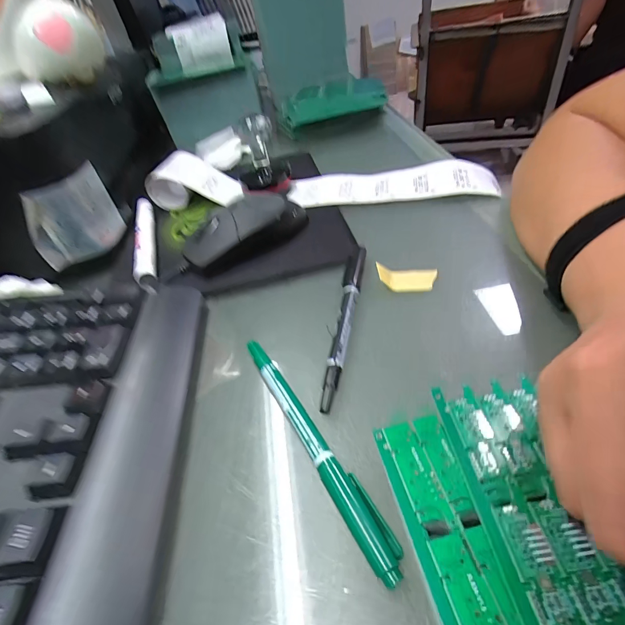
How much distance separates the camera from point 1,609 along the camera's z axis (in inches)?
4.61

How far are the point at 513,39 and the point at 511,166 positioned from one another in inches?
25.43

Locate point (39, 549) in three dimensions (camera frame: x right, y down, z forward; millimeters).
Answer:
(-102, 88, 131)

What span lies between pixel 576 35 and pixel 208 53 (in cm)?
201.9

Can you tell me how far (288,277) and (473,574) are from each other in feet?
0.688

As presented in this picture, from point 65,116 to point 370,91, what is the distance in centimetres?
40.3

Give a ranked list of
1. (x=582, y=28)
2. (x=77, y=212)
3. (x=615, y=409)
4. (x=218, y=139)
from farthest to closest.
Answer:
(x=582, y=28) → (x=218, y=139) → (x=77, y=212) → (x=615, y=409)

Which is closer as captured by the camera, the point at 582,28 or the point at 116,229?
the point at 116,229

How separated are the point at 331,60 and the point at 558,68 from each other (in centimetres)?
190.8

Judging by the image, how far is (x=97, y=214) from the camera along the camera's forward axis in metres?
0.303

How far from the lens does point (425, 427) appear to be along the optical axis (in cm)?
15.3

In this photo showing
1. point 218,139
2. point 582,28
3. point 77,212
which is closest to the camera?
point 77,212

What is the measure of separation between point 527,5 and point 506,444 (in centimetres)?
254.8

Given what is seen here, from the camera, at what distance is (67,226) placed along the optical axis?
0.288m

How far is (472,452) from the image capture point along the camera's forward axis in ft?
0.463

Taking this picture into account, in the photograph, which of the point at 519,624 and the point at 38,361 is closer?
the point at 519,624

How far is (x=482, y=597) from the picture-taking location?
11.0 cm

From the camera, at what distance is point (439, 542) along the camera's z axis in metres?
0.122

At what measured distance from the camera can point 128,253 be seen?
0.322 meters

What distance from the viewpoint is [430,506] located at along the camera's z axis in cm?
13.0

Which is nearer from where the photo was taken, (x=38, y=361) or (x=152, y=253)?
(x=38, y=361)

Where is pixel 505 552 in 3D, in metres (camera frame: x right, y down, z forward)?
(0.064, 0.080, 0.117)

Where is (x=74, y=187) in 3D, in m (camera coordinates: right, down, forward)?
(-0.192, -0.101, 0.285)
